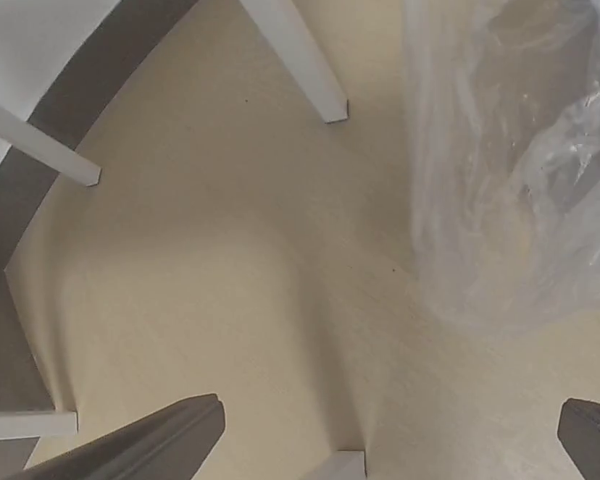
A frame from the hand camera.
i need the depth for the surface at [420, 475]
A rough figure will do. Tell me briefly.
The surface at [420, 475] sits 10 in from the camera.

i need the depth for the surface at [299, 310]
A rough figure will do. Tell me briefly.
The surface at [299, 310] sits 13 in from the camera.

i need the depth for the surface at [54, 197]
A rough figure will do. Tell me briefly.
The surface at [54, 197] sits 23 in from the camera.

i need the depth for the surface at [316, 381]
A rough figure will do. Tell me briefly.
The surface at [316, 381] sits 13 in from the camera.

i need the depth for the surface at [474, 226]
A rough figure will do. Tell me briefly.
The surface at [474, 226] sits 11 in from the camera.

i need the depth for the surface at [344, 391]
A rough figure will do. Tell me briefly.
The surface at [344, 391] sits 12 in from the camera.

